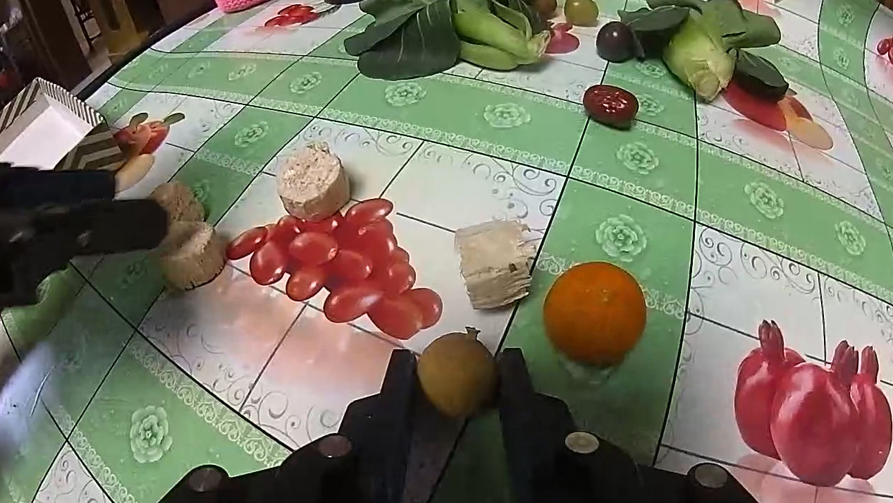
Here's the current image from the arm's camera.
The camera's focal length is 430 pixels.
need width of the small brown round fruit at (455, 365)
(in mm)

21

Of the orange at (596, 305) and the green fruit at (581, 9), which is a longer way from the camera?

green fruit

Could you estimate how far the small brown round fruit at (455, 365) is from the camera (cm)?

10.9

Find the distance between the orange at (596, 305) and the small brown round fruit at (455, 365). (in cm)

4.2

